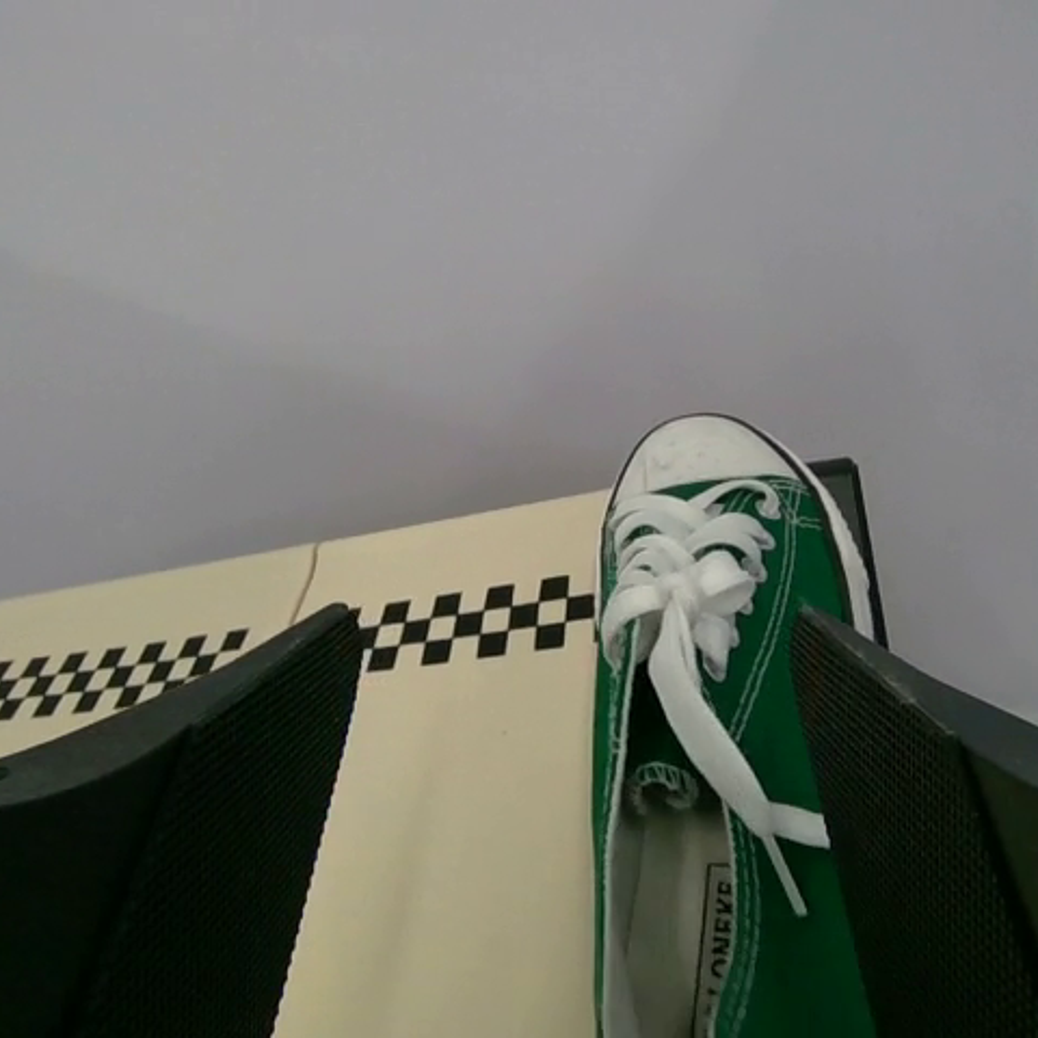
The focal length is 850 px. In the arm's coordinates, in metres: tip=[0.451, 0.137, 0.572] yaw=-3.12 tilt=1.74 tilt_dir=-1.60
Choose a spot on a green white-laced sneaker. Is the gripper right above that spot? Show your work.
Green white-laced sneaker: at (742, 816)
Going straight down, the gripper lands at: (704, 896)
Offset right in the picture ≈ 0.019 m
Offset up in the picture ≈ -0.006 m (as if seen from straight overhead; perspective puts the point's pixel above the landing spot)
Picture right, in the arm's axes = (cos(yaw), sin(yaw)) = (cos(-3.12), sin(-3.12)) = (-1.000, -0.022)
Picture up, in the arm's axes = (-sin(yaw), cos(yaw)) = (0.022, -1.000)
Move = offset right * picture right + offset up * picture up = 0.019 * (-1.000, -0.022) + (-0.006) * (0.022, -1.000) = (-0.019, 0.006) m
Goal = tip + move = (0.451, 0.137) + (-0.019, 0.006) = (0.432, 0.143) m
Distance to move = sqrt((-0.019)^2 + 0.006^2) = 0.01992 m
Lined up (within 0.02 m)? 0.01992 < 0.02, so yes
